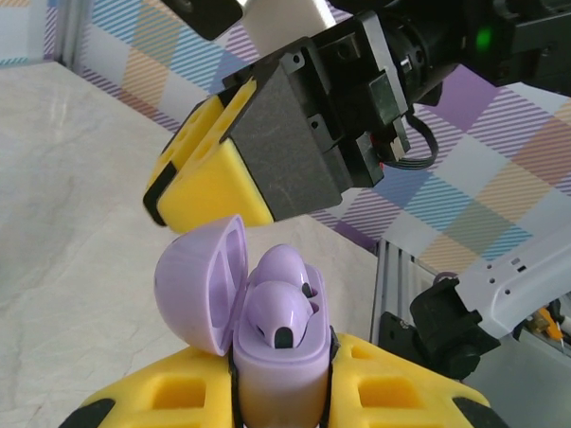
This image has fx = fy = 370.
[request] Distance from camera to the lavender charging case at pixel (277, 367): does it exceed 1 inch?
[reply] yes
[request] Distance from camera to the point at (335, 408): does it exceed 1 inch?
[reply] yes
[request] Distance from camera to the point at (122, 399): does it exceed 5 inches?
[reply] no
